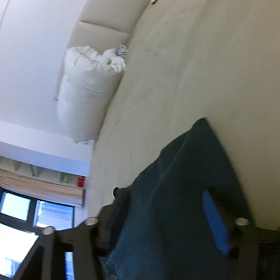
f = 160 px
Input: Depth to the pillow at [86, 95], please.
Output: approximately 1040 millimeters
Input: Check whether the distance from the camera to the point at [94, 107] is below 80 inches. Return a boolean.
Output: true
